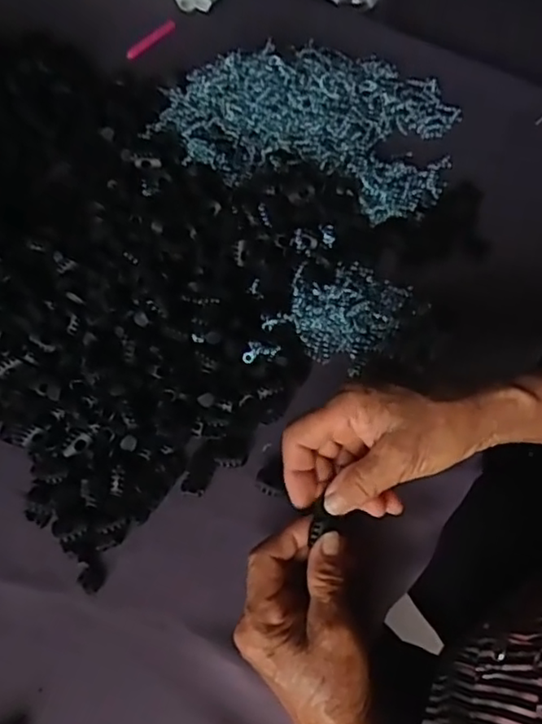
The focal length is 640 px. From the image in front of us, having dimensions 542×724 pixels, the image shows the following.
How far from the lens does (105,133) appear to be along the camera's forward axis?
60.4 centimetres

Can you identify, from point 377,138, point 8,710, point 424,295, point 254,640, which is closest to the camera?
point 254,640

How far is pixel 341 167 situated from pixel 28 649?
16.96 inches

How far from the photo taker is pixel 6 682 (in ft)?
1.22

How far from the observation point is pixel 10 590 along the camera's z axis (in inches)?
15.75

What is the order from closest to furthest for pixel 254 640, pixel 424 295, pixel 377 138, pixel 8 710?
pixel 254 640 < pixel 8 710 < pixel 424 295 < pixel 377 138

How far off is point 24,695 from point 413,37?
2.176 feet

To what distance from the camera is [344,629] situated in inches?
12.47

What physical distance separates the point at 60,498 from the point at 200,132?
1.112 feet

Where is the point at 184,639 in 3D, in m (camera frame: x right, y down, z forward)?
(-0.052, 0.169, 0.378)

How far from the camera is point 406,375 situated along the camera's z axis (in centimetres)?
47.1

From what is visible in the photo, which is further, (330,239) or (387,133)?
(387,133)

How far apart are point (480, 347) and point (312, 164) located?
0.714 ft

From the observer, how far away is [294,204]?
1.707ft

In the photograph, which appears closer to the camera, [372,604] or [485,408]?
[485,408]

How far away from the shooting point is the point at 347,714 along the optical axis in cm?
30.7

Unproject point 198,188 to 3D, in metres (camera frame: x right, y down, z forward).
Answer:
(-0.056, -0.137, 0.534)

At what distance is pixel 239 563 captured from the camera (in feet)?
1.30

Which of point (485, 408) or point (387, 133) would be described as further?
point (387, 133)

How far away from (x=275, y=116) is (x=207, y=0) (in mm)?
195

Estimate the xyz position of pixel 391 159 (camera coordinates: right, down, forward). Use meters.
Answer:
(0.108, -0.176, 0.574)

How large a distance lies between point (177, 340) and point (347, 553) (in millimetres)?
187

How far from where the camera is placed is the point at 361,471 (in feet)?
1.11
